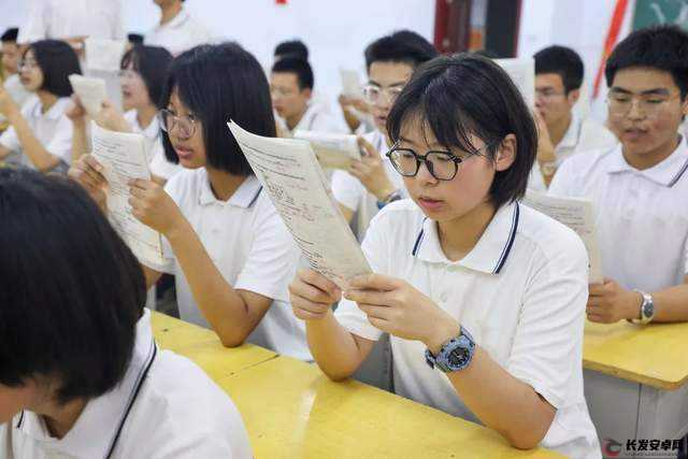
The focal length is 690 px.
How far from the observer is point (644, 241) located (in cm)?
204

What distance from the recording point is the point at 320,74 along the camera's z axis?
6816mm

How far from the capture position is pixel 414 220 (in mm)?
1401

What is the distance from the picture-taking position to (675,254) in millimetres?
1992

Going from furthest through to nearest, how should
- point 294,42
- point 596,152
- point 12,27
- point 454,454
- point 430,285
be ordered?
point 12,27 > point 294,42 > point 596,152 > point 430,285 > point 454,454

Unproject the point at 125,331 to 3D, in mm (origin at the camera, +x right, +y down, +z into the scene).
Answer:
(-230, 107, 724)

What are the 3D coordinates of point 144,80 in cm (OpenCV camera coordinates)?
(-90, -68, 312)

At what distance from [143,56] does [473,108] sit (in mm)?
2298

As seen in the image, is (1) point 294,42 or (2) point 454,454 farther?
(1) point 294,42

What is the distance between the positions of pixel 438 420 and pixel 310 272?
352mm

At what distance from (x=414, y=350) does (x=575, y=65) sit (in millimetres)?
2197

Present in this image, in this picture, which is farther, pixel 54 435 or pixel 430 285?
pixel 430 285

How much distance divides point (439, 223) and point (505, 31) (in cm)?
500

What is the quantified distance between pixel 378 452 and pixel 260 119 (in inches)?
36.9

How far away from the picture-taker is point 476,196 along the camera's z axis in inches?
47.3

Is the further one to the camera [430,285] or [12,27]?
[12,27]

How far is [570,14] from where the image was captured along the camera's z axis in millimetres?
5129

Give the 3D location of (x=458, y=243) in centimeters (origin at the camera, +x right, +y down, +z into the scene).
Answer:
(22, 3, 132)

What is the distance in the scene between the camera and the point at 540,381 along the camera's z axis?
1.13 m

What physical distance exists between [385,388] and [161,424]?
3.41 ft

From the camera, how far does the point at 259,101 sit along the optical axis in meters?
1.75

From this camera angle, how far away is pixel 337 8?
6578mm

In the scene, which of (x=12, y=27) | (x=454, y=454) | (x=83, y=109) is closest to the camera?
(x=454, y=454)
